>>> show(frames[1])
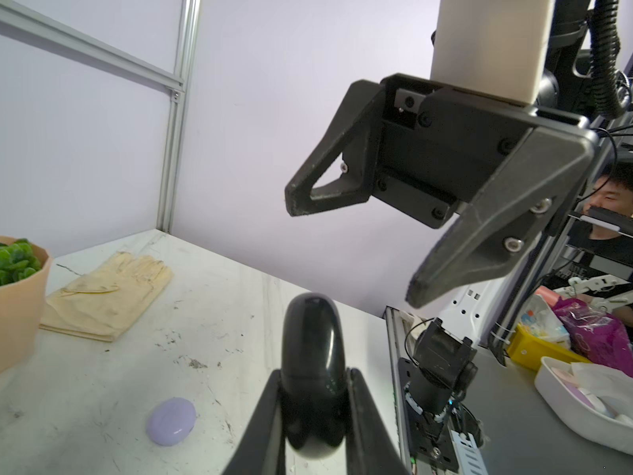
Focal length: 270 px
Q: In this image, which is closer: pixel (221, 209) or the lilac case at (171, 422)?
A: The lilac case at (171, 422)
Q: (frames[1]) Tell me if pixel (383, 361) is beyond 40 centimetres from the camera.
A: Yep
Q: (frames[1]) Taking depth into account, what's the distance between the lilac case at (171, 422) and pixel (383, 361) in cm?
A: 39.5 centimetres
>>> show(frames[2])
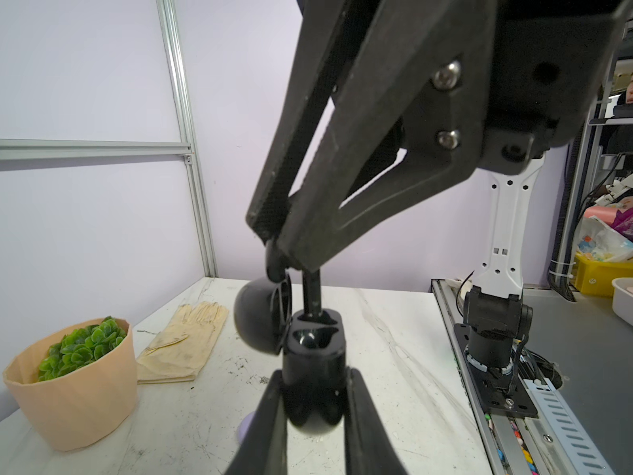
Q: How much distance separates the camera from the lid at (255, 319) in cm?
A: 8.3 centimetres
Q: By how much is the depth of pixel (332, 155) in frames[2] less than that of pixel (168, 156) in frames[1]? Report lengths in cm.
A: 70.4 centimetres
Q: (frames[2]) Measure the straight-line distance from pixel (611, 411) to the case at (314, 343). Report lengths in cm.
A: 55.4 centimetres
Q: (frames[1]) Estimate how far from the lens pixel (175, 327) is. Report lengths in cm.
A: 47.3 centimetres
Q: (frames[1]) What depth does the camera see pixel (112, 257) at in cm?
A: 58.1 centimetres
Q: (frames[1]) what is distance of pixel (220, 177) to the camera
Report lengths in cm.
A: 78.3 centimetres
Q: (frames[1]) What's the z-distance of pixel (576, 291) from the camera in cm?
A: 74.4 centimetres
